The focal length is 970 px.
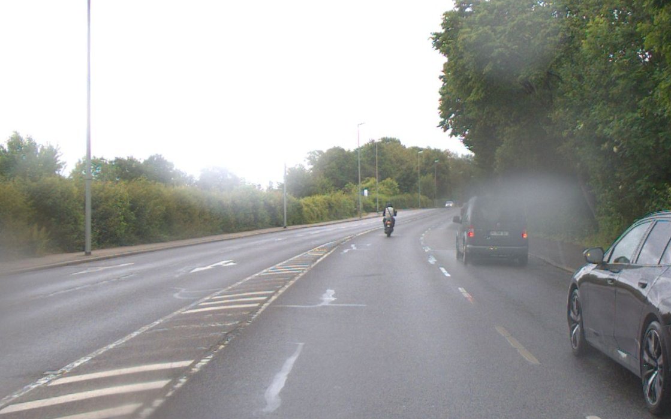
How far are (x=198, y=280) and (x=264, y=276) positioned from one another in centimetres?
144

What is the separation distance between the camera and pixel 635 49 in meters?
26.8

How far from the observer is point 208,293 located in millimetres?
17387

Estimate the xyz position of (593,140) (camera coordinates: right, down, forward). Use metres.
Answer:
(7.79, -2.00, 28.86)

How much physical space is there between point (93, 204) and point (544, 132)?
1722cm

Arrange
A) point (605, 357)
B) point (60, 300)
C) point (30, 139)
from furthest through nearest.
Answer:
point (30, 139) → point (60, 300) → point (605, 357)

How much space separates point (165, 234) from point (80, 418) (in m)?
38.4

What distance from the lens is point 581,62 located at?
102 ft

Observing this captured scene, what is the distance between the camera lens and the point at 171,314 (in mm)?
13838

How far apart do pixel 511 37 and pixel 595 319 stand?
24.8m

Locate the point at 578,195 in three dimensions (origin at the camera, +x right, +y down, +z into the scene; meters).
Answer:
(10.06, -0.56, 39.47)

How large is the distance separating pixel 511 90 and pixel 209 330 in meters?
26.7

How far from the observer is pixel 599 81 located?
1179 inches

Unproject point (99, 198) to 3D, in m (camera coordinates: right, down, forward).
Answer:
(-9.05, -0.40, 37.86)

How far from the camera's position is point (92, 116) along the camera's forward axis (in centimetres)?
3267

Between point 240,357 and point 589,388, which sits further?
point 240,357

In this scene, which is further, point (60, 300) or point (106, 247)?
point (106, 247)

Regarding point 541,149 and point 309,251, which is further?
point 541,149

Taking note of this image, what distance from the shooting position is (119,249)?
3835 cm

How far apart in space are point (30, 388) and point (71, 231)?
87.6 ft

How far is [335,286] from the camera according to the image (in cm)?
1921

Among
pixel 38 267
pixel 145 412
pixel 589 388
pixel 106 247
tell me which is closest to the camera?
pixel 145 412

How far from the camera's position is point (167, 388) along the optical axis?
26.8 feet
